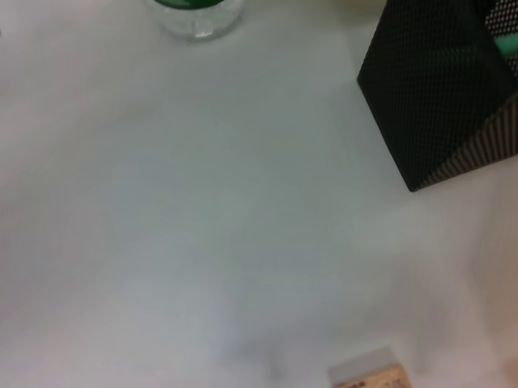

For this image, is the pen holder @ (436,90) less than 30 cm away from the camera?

Yes.

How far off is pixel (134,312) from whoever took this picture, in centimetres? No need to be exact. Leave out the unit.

23

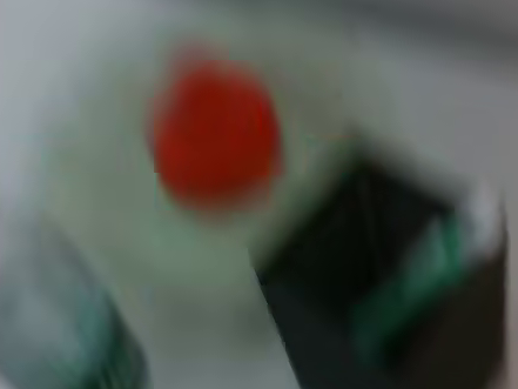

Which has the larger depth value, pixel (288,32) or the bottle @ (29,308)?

pixel (288,32)

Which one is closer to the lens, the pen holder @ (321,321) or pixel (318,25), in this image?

pen holder @ (321,321)

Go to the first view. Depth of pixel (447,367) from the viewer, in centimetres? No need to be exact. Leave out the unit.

23

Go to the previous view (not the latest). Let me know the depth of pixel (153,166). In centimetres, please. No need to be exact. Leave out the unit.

25

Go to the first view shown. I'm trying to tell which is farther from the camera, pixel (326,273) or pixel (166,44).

pixel (166,44)

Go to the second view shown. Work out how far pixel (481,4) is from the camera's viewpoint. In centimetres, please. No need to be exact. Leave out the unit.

50

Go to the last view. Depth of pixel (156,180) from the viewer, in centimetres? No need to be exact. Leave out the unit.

45

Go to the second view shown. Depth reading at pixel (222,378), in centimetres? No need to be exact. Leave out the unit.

36

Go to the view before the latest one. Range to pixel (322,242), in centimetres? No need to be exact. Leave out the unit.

24

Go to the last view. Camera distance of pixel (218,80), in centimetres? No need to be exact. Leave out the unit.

42

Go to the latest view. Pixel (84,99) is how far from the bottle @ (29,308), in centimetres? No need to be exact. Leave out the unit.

26

